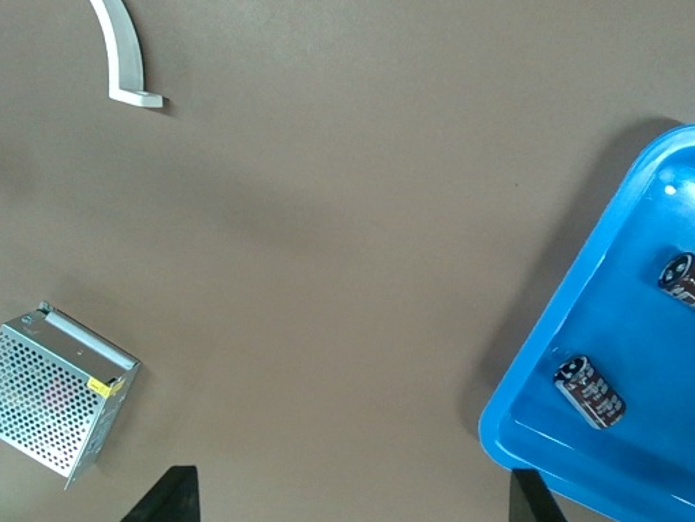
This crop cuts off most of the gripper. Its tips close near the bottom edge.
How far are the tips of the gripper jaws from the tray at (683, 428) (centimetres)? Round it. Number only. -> 33
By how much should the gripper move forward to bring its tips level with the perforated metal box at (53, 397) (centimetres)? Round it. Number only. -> 26
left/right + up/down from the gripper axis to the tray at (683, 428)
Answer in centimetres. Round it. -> right 23, down 6
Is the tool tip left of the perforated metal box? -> no
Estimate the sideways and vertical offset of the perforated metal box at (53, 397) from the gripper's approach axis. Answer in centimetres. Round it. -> left 26, down 4
